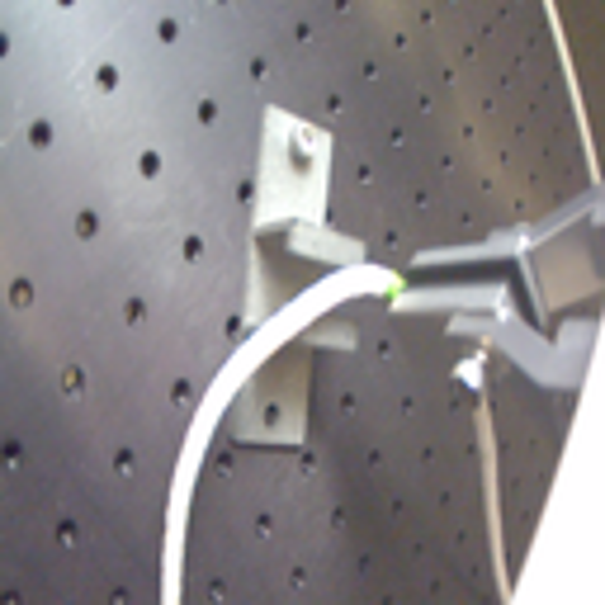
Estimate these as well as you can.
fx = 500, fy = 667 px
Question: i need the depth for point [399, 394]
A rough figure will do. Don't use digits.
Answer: Twenty-two centimetres

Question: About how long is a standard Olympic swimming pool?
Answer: 50 metres

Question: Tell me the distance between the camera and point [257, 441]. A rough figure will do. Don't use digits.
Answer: Seventeen centimetres

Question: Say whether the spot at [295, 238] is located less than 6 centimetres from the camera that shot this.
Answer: No

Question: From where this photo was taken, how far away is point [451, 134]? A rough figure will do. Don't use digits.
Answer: Twenty-four centimetres

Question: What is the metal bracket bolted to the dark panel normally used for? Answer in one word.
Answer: Holding

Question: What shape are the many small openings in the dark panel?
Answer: The openings are round.

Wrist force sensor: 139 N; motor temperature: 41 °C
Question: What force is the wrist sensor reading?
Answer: The wrist force sensor reads 139 N.

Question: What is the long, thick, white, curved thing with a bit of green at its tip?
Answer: It is a white cable.

